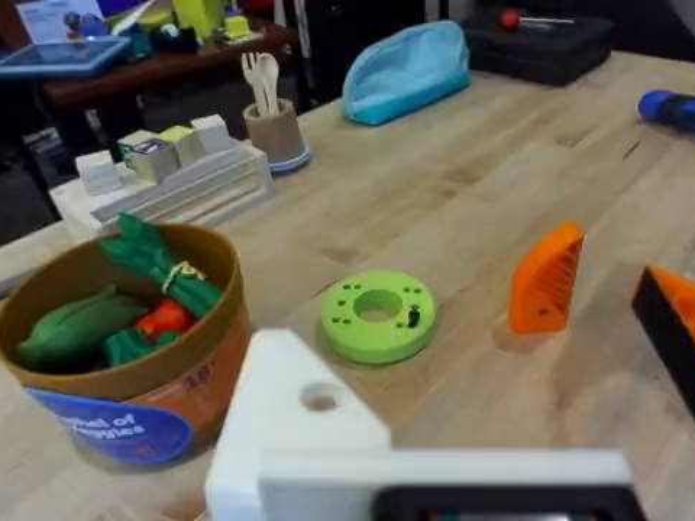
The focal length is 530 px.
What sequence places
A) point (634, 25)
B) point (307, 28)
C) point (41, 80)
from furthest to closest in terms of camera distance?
1. point (307, 28)
2. point (634, 25)
3. point (41, 80)

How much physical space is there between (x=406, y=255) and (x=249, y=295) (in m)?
0.143

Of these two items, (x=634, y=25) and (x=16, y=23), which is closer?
(x=634, y=25)

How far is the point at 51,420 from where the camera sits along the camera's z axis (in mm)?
377

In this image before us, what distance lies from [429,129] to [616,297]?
0.363 metres

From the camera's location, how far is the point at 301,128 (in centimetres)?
73.2

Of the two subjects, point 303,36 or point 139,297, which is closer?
point 139,297

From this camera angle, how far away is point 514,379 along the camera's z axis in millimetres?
354

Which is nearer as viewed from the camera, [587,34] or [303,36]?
[587,34]

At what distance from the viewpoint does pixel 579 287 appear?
420 mm

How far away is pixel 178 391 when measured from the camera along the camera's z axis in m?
0.300

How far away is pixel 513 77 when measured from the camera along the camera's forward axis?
0.808 metres

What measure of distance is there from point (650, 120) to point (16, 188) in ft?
9.306

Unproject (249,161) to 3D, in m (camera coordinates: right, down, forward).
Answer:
(-0.102, -0.104, 0.565)

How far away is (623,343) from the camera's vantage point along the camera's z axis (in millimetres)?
368

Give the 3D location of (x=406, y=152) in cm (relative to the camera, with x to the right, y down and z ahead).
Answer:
(7.3, -13.2, 64.3)

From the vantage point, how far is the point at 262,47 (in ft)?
4.916

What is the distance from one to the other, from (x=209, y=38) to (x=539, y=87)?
110.6 cm

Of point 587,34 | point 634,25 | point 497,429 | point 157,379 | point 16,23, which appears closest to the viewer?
point 157,379

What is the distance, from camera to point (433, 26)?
0.734 m

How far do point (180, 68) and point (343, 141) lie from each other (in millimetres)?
911

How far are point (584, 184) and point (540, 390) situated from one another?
28.6 centimetres

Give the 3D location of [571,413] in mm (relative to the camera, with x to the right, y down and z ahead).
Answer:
(144, 98, 328)
